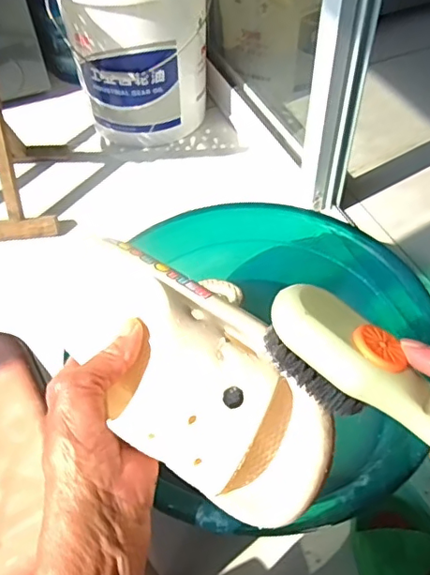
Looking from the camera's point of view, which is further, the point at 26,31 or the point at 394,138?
the point at 26,31

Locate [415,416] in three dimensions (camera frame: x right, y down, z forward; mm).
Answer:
(90, 57, 245)

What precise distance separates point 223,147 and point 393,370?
0.997 metres

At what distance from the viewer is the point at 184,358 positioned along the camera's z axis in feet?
0.886

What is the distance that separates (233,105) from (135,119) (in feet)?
0.738

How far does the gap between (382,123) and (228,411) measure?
1.095 meters

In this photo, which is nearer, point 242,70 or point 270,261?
point 270,261

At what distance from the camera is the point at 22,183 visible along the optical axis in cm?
111.9

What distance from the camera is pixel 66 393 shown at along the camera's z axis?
28.1cm

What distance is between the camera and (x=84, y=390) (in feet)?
0.934

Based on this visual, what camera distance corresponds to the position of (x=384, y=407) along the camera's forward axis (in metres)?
0.250

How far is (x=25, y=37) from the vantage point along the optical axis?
1.321 meters

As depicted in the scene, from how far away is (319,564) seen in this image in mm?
657

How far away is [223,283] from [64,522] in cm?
58.8

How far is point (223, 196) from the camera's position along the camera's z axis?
1.055 m

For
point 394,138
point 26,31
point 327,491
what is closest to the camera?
point 327,491

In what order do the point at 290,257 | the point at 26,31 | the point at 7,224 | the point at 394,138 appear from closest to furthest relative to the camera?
1. the point at 290,257
2. the point at 7,224
3. the point at 394,138
4. the point at 26,31

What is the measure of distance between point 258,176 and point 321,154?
6.79 inches

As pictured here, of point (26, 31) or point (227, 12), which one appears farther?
point (26, 31)

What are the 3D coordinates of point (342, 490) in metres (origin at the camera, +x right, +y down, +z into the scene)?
(0.123, 0.195, 0.526)

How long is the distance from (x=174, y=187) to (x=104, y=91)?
9.75 inches

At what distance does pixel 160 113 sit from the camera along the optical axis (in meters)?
1.127

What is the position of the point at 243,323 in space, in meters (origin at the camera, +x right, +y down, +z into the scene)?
(0.015, 0.019, 0.298)
